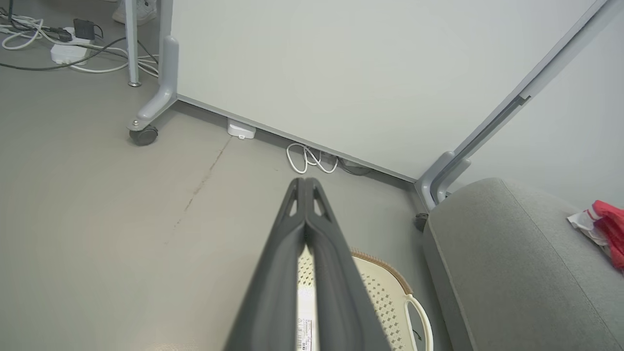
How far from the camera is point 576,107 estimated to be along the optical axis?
0.699 meters

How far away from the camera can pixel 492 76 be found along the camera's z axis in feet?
2.188

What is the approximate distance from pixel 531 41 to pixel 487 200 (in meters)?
0.444

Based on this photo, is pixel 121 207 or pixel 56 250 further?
pixel 121 207

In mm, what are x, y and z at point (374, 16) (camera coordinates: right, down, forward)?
(156, -377, 587)

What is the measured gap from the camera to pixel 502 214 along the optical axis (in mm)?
511

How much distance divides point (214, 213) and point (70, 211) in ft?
0.918

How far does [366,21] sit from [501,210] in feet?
1.799

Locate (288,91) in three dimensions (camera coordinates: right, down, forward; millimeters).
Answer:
(-69, -230, 725)

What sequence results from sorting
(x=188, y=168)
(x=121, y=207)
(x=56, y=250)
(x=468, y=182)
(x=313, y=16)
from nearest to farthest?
(x=56, y=250) < (x=121, y=207) < (x=313, y=16) < (x=188, y=168) < (x=468, y=182)

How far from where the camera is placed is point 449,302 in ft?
1.803

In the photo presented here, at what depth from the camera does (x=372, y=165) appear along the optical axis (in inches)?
35.28

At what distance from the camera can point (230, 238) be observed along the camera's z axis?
558 millimetres

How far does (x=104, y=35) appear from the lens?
37.90 inches

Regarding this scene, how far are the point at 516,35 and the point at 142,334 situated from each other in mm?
1045

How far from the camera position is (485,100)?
2.339 ft

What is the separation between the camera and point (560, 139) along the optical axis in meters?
0.776

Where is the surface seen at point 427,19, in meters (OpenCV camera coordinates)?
(0.291, -0.370, 0.586)

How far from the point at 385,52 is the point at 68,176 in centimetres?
82.3

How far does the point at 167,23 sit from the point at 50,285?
0.635 m

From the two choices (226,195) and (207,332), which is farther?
(226,195)

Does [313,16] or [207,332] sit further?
[313,16]

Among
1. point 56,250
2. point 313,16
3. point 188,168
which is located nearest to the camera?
point 56,250
